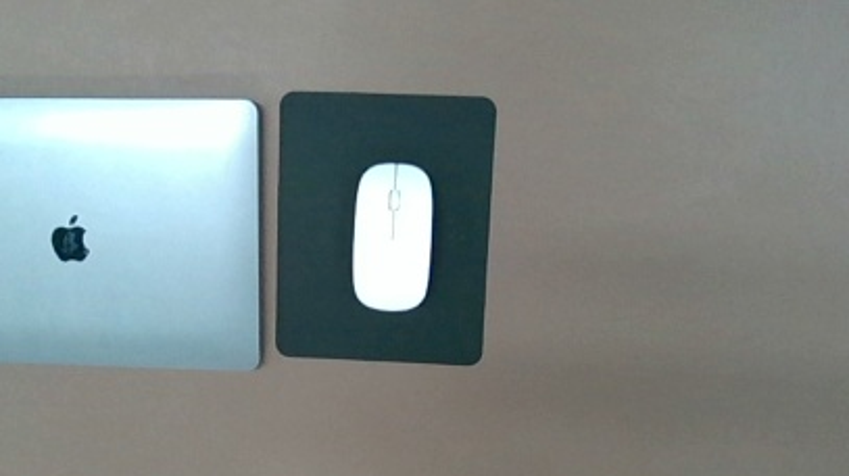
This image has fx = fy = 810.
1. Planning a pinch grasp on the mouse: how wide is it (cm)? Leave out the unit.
5.7
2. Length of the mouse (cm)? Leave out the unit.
11.4
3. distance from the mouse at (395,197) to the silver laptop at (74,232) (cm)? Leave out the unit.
25.4
